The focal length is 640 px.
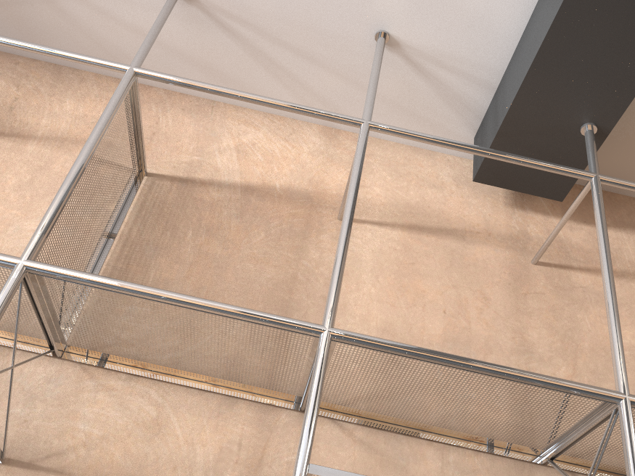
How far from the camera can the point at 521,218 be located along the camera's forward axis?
1918 mm

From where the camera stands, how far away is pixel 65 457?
52.6 inches

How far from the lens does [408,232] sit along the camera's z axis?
71.8 inches

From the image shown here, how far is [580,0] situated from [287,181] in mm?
891

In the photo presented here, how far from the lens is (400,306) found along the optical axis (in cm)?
167

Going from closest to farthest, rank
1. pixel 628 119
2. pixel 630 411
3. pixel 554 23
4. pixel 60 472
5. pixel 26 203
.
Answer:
pixel 630 411
pixel 60 472
pixel 554 23
pixel 26 203
pixel 628 119

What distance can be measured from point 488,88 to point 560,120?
260mm

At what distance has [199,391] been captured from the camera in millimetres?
1458

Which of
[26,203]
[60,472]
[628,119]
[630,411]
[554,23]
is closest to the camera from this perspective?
[630,411]

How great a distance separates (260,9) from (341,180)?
525mm

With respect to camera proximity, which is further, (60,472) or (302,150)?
(302,150)

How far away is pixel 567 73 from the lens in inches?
60.0

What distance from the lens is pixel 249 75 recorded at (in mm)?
1927

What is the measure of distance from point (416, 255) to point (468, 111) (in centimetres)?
47

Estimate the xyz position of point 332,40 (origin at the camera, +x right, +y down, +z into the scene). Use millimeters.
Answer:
(40, -546, 1783)

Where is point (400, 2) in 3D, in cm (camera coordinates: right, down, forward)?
(22, -61, 166)

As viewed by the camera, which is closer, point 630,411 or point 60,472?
point 630,411

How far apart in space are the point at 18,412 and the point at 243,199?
774 millimetres

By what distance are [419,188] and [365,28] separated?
1.62 ft

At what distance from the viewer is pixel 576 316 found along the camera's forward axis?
1.73m

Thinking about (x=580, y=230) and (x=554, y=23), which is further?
(x=580, y=230)

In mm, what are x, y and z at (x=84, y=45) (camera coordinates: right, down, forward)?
(-701, -580, 1948)

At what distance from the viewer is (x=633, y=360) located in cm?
167
